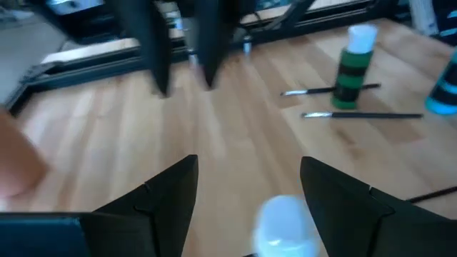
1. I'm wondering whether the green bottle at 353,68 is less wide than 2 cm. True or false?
false
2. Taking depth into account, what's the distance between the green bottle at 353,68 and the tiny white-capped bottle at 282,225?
approx. 22.2 cm
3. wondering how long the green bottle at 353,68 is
approx. 10.2 cm
